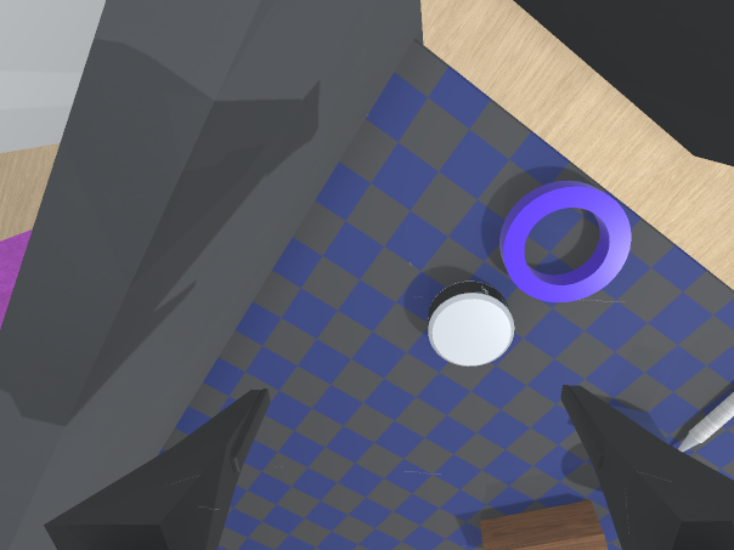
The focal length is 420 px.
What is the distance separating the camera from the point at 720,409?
17.10 inches

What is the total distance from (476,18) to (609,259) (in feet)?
3.33

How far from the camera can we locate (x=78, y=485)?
0.17m

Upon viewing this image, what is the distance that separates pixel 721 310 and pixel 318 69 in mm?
475

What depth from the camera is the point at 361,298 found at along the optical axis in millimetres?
445

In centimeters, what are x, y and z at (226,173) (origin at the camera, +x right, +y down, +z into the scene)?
(-3.2, -2.4, 10.2)

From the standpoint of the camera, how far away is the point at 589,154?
1.21 meters

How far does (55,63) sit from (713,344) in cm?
153.0

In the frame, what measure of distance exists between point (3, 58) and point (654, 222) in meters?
1.79

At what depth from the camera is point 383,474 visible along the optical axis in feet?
1.81

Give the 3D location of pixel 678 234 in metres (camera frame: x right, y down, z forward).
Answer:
(1.013, -0.131, 1.272)

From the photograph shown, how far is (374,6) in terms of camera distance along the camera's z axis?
13.7 centimetres

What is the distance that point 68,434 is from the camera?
0.382 feet

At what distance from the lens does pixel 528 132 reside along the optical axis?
0.35 m
